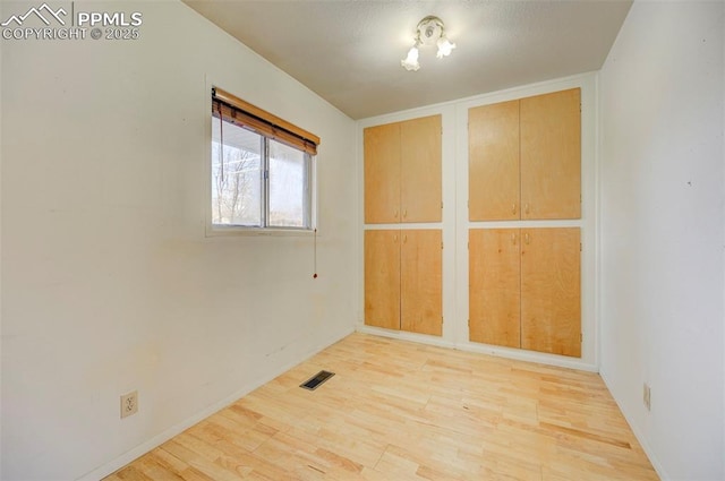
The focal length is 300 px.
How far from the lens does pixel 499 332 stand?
2.77m

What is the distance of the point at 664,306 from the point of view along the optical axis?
136cm

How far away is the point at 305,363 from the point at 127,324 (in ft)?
4.85

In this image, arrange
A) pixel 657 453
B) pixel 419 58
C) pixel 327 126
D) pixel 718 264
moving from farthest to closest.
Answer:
pixel 327 126 → pixel 419 58 → pixel 657 453 → pixel 718 264

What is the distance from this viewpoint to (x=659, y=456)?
137cm

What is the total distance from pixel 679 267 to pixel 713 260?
0.22m

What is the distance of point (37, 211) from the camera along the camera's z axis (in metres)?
1.18

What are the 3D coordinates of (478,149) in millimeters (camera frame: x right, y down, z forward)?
(1113, -868, 2836)

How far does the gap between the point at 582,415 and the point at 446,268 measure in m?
1.52

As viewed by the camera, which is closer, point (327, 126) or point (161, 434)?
point (161, 434)

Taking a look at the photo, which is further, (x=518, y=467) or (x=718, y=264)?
(x=518, y=467)

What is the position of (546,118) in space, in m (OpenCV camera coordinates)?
(1.60, -1.06, 2.57)

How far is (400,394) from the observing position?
2107 millimetres

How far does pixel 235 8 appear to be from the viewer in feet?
5.69

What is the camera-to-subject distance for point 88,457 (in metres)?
1.32

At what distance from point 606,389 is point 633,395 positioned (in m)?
0.52

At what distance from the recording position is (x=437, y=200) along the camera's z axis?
304cm

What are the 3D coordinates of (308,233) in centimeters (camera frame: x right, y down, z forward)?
(-49, -6, 272)

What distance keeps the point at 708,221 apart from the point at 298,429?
210 cm

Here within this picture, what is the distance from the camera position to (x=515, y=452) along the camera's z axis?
1.53 meters

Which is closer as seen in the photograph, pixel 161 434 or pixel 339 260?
pixel 161 434

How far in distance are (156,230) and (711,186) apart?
2.40m

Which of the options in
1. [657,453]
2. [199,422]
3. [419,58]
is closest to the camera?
[657,453]
